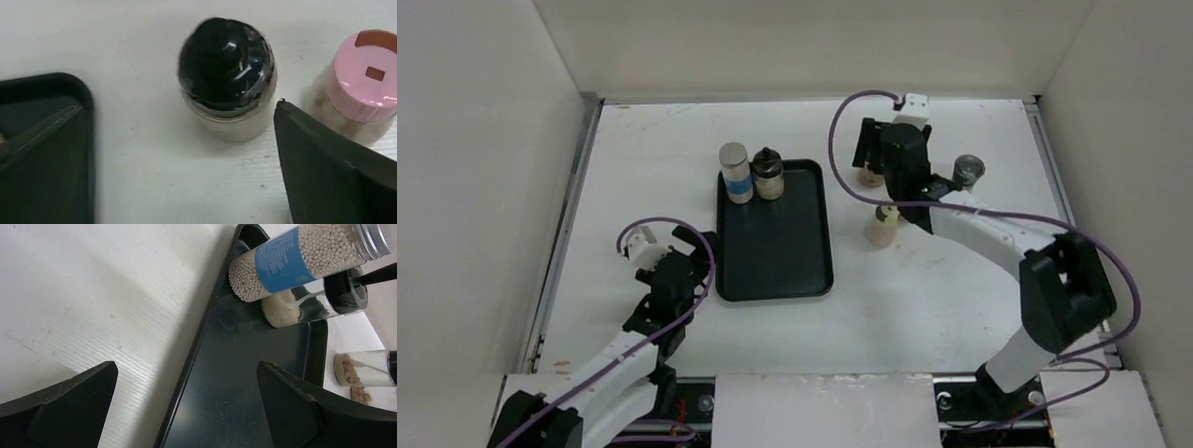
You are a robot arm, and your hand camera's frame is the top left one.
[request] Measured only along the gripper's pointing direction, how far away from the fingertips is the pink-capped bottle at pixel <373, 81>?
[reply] The approach depth from the fingertips to the pink-capped bottle at pixel <373, 81> is about 48 millimeters.
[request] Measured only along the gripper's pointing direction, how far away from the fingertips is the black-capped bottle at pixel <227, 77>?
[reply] The approach depth from the fingertips to the black-capped bottle at pixel <227, 77> is about 56 millimeters.
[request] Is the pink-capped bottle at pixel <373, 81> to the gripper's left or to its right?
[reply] To bring the tool in line with the pink-capped bottle at pixel <373, 81>, nudge it right.
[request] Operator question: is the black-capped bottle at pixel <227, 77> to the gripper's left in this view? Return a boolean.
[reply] false
